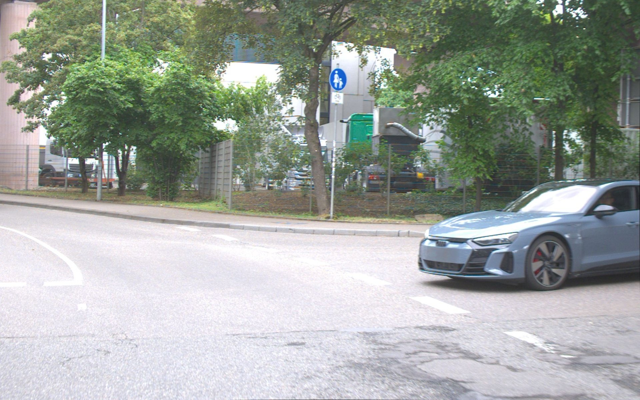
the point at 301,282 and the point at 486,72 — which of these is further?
the point at 486,72

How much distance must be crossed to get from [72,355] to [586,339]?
4606mm

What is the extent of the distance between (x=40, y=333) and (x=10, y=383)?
284cm

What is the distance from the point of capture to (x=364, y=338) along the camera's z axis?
35.0ft

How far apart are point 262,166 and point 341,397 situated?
1179 inches

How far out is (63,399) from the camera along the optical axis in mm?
7723

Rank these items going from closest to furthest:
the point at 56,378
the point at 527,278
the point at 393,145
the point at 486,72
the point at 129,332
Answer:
1. the point at 56,378
2. the point at 129,332
3. the point at 527,278
4. the point at 486,72
5. the point at 393,145

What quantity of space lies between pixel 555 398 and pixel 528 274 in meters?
6.39

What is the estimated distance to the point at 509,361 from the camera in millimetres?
9433

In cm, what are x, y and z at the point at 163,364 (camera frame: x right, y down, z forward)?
(-125, 135, 923)

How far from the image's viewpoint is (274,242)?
2348cm

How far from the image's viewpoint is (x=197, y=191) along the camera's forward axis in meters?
43.6

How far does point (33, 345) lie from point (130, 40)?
1288 inches

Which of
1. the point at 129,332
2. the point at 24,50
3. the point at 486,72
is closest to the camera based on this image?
the point at 129,332

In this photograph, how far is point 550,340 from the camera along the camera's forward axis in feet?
34.0

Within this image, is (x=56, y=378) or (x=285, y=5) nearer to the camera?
(x=56, y=378)

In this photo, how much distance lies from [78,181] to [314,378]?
43.5 meters

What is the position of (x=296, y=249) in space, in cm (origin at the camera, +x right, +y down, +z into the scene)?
(-40, 100, 2154)

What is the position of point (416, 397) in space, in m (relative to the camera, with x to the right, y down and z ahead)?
(0.68, 1.39, 7.91)

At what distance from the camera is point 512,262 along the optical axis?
14189mm

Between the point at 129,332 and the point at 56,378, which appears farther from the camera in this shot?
the point at 129,332

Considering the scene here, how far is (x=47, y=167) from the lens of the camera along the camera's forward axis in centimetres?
5454

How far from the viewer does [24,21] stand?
5367 centimetres
